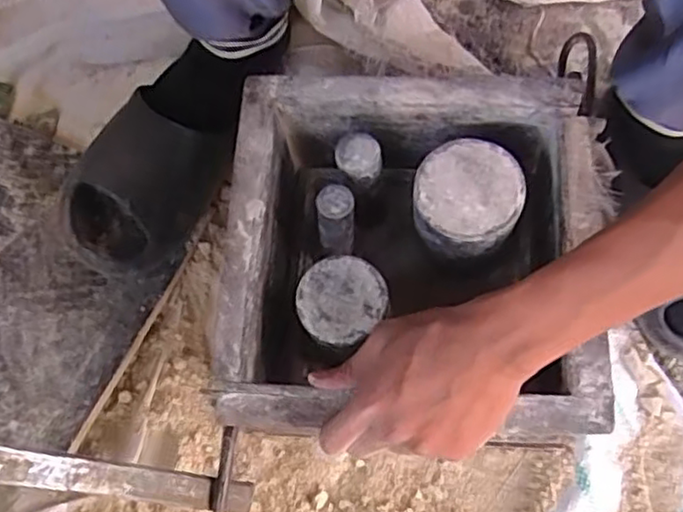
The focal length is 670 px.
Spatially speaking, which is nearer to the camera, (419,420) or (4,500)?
(419,420)

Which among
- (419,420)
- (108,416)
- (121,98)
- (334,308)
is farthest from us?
(121,98)

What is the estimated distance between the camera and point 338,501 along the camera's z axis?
0.504 m

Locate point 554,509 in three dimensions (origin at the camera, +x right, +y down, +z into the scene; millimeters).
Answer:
(155, 184, 480)

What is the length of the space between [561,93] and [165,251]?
0.327m

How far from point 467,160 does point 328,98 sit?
0.361 ft

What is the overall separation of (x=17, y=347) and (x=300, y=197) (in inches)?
9.79

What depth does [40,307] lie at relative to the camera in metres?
0.547

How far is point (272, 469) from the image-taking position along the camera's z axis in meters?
0.520

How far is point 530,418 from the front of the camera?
397 millimetres

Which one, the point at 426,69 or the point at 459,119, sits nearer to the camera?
the point at 459,119

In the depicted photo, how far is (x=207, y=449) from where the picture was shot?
0.527 metres

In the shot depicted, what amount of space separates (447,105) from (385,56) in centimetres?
12.7

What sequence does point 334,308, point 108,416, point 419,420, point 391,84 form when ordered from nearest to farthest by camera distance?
point 419,420, point 334,308, point 391,84, point 108,416

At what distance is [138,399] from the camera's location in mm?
539

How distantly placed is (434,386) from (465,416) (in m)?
0.025

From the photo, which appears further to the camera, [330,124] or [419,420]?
[330,124]

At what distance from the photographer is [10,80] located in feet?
2.101

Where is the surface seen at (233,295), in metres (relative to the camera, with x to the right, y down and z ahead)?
(-0.070, 0.026, 0.443)

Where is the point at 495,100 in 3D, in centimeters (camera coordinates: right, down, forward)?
(10.9, -11.0, 47.1)

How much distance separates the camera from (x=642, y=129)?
1.697 ft

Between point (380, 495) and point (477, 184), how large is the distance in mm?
243

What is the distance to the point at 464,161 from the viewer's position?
1.494ft
